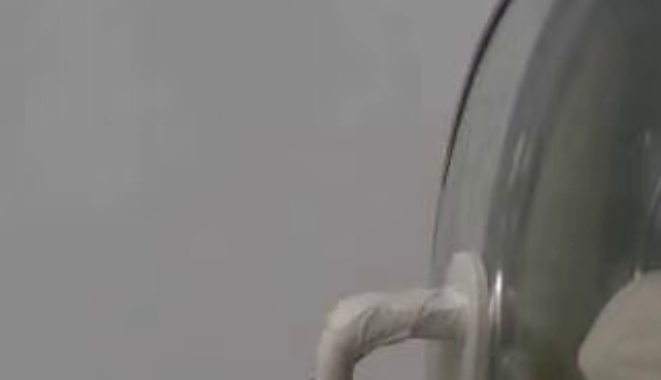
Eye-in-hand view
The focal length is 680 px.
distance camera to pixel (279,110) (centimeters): 50.0
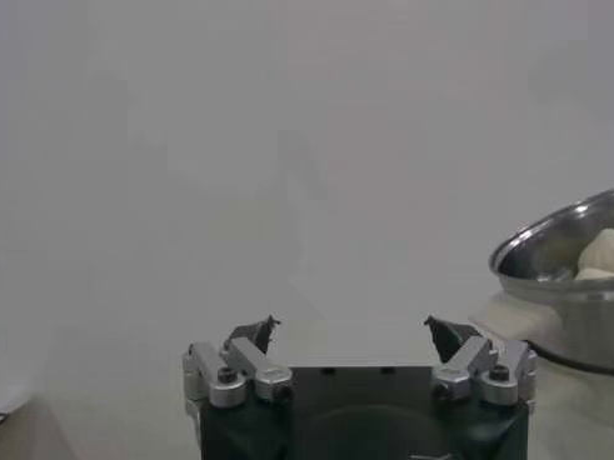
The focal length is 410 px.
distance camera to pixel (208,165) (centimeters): 64.6
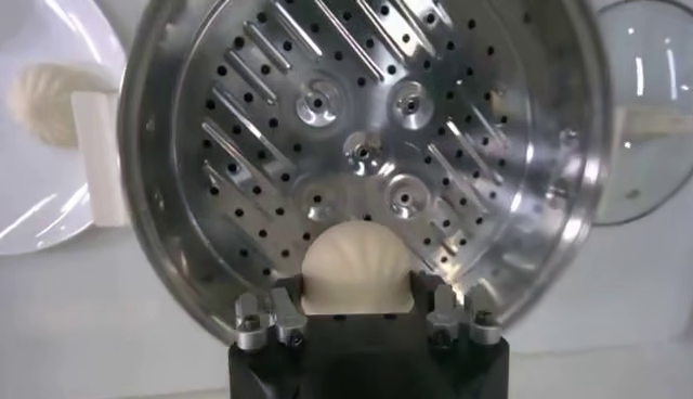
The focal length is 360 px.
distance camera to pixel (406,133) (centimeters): 27.8
